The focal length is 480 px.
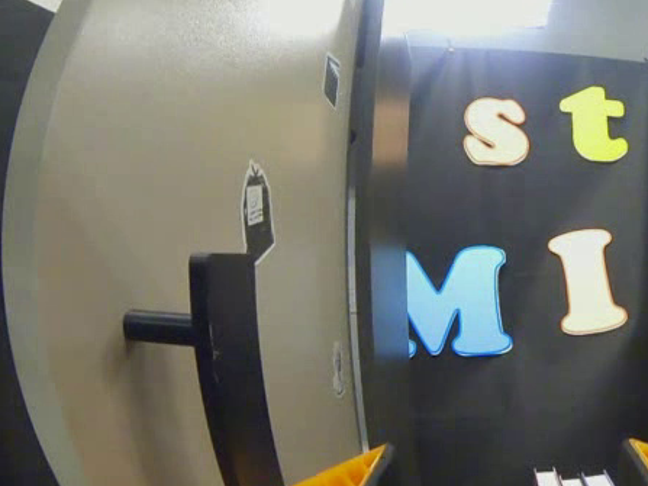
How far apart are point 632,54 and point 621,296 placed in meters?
1.156

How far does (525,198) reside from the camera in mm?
1092

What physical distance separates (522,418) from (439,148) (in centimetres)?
82.0

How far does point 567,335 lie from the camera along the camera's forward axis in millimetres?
885

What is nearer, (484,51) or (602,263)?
(602,263)

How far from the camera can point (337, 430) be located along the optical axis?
351mm

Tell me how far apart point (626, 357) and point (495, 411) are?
0.331m

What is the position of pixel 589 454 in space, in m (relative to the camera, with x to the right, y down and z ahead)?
(0.511, 0.520, 0.762)

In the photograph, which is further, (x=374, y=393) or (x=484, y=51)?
(x=484, y=51)

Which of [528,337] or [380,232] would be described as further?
[528,337]

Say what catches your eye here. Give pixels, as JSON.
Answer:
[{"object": "dark handle", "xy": [219, 361]}]

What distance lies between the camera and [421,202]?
3.722 ft

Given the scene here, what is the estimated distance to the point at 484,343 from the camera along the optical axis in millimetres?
915

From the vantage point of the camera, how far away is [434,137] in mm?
1252

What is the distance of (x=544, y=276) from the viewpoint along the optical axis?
96.3 centimetres

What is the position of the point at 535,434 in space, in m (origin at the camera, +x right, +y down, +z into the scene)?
(0.404, 0.458, 0.811)

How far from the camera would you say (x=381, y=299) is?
0.487 metres

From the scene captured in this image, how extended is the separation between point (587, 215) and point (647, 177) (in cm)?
25.6
